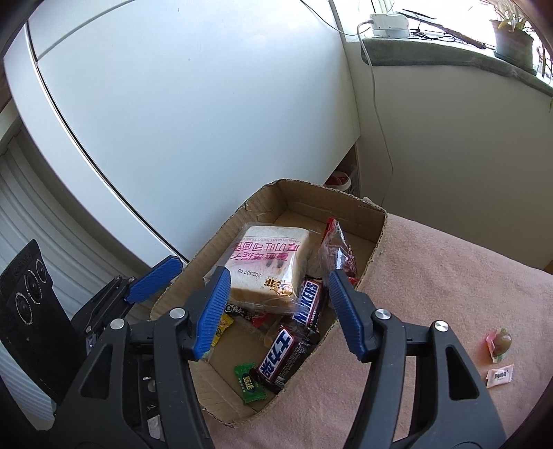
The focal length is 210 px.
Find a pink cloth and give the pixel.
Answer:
(449, 294)

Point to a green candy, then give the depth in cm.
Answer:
(249, 382), 16.7 cm

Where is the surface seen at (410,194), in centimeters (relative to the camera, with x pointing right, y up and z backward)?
(44.9, 7.8, -62.0)

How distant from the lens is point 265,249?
0.216 metres

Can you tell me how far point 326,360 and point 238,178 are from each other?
0.281 meters

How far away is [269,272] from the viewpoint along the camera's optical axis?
18.8cm

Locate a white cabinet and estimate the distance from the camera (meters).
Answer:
(189,104), 0.228 meters

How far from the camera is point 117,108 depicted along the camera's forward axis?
162 mm

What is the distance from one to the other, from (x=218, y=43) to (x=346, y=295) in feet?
1.077

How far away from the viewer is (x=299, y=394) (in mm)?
156

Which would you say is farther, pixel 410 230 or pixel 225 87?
pixel 225 87

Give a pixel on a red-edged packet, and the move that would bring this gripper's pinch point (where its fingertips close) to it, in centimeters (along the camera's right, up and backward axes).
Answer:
[337,249], offset (5.7, 0.6, -7.2)

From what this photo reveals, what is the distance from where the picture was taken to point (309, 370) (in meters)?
0.172

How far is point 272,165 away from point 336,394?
358 millimetres

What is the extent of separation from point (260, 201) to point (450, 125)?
0.526m

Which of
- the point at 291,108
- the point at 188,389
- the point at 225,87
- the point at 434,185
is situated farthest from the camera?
the point at 434,185

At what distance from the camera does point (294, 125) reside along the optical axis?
1.280 feet

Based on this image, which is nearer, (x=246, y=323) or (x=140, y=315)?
(x=246, y=323)

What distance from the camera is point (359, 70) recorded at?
1.480 ft

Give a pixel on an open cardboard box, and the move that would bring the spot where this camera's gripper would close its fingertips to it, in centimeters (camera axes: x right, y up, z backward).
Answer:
[346,200], offset (7.5, 5.6, -10.0)

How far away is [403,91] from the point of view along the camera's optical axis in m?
0.412

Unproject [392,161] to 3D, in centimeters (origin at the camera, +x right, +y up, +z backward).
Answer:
(36.4, 18.1, -59.1)
